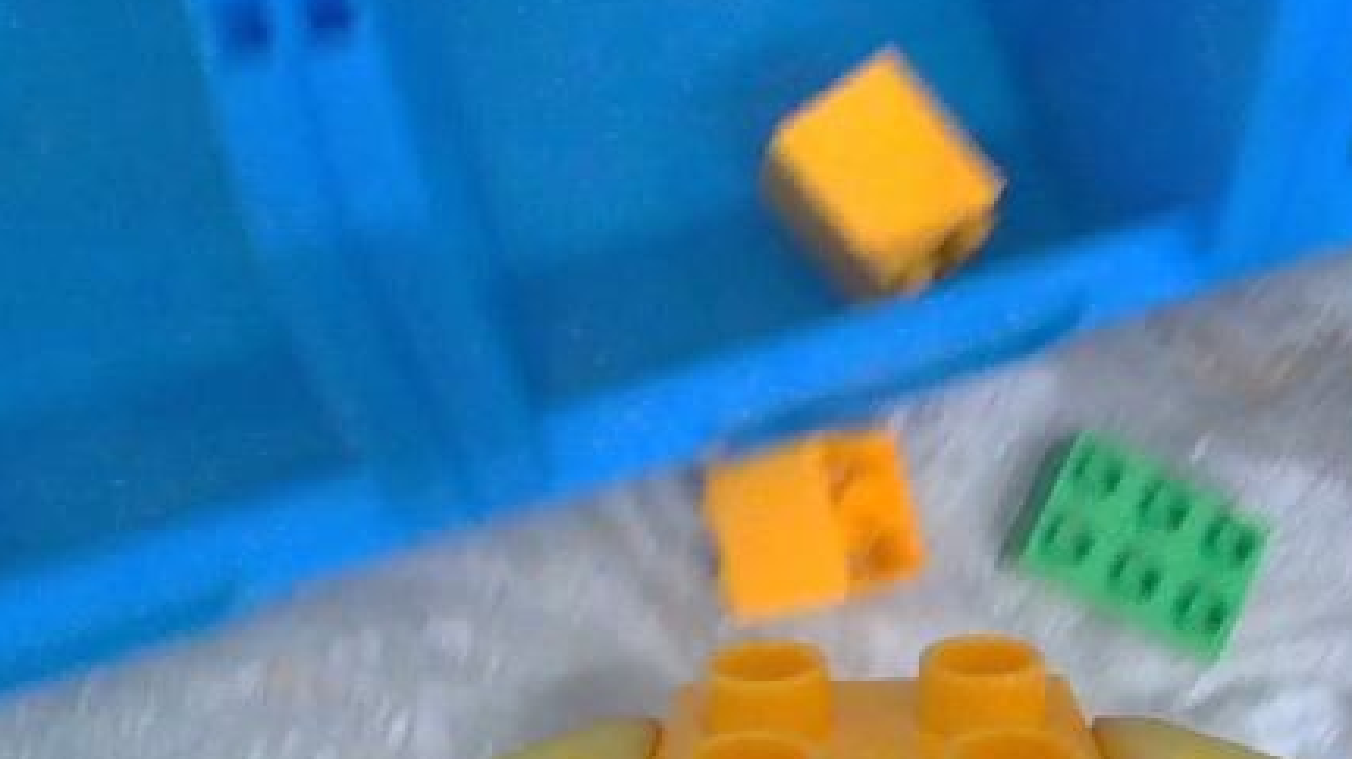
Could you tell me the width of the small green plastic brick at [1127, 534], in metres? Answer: Probably around 0.031m.
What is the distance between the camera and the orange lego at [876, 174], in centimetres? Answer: The camera is 25.0cm from the orange lego at [876, 174].
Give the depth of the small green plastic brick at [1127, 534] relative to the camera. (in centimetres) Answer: Its depth is about 26.0cm.
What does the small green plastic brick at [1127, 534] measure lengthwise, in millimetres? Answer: around 51mm
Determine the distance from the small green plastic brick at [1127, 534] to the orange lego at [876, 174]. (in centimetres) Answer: Roughly 9.2cm in a straight line.
